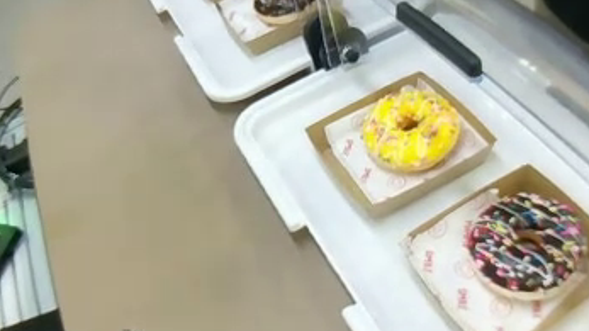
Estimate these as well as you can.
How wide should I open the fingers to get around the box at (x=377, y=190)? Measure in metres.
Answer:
about 0.144m
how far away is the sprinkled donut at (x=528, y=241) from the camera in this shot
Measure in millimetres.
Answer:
about 453mm
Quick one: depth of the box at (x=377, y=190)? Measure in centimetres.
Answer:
about 57.2cm
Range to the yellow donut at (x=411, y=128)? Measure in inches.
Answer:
about 22.9in
